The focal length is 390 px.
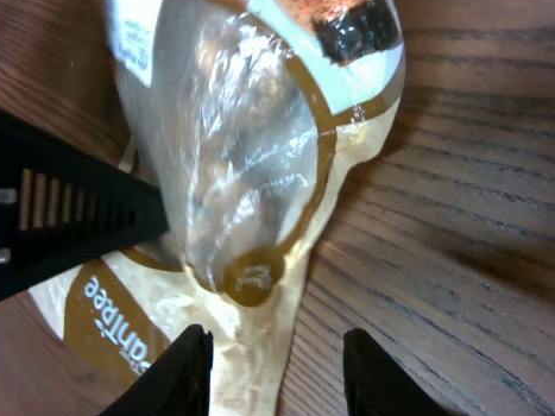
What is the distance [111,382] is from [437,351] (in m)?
0.21

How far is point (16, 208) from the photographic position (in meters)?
0.13

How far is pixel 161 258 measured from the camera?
0.17 meters

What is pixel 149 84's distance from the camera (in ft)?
0.45

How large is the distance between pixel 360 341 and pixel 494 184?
6.2 centimetres

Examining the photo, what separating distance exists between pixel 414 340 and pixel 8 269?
0.14 m

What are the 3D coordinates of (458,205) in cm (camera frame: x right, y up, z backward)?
(5.4, 0.1, -11.4)

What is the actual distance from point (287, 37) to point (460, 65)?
2.00 inches

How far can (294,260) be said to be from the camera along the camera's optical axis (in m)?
0.13

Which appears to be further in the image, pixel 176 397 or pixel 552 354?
pixel 552 354

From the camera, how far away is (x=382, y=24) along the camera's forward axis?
99 mm

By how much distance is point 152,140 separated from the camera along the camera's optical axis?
0.14 m

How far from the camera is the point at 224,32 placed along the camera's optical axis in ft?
0.38

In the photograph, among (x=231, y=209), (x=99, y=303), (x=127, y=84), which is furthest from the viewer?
(x=99, y=303)

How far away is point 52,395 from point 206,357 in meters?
0.28

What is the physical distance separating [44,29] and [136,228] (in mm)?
175

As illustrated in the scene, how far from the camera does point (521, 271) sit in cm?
10.6

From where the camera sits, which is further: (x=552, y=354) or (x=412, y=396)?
(x=552, y=354)

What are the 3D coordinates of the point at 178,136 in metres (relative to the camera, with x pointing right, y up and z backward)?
(-0.033, 0.025, -0.132)

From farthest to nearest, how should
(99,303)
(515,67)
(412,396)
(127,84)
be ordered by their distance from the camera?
(99,303), (127,84), (515,67), (412,396)

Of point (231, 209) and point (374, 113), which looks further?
point (231, 209)

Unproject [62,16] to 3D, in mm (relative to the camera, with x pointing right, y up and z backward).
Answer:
(-130, 116, -232)

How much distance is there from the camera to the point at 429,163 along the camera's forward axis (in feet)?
0.39
